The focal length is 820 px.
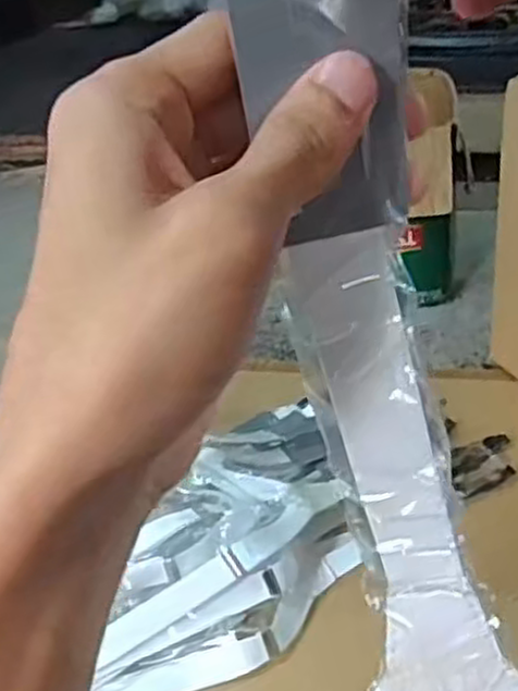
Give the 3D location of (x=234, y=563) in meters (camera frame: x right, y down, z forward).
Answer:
(-0.020, 0.180, 0.664)

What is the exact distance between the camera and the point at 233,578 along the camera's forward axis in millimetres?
661

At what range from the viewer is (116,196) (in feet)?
0.577

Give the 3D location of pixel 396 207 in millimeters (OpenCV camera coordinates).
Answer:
(36, -36, 216)

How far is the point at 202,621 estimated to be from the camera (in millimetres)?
653

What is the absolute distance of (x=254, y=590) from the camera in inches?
25.90

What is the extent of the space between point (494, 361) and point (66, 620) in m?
0.860

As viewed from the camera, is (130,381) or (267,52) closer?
(130,381)

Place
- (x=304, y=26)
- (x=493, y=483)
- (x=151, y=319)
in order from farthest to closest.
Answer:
(x=493, y=483), (x=304, y=26), (x=151, y=319)

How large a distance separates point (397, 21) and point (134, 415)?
0.356ft

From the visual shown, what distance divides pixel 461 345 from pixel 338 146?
90.5 centimetres

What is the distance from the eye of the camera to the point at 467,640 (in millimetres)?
262

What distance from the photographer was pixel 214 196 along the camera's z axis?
0.564 ft

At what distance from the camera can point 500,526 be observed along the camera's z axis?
789 millimetres

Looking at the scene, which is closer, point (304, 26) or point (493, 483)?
point (304, 26)

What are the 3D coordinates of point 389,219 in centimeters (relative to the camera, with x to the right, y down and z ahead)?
(3.4, -3.3, 21.5)

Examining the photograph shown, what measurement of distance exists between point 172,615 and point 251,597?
6.6 cm

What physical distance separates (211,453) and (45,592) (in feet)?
1.790

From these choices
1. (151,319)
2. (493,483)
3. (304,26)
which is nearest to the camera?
(151,319)

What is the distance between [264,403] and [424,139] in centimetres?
38.1

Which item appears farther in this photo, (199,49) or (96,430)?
(199,49)

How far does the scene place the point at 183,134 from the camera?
0.198m

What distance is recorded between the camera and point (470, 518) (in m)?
0.806
